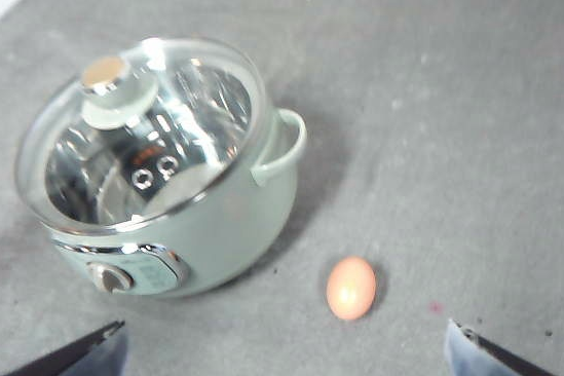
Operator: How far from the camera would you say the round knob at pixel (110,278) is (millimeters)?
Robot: 395 mm
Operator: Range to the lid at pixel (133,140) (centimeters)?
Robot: 49.0 cm
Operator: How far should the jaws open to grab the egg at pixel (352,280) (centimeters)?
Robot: 4.2 cm
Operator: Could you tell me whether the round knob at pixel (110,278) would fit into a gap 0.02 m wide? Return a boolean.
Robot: false
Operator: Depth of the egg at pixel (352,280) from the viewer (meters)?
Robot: 0.402 m
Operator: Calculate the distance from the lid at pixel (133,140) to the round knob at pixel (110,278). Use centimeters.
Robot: 16.9 cm
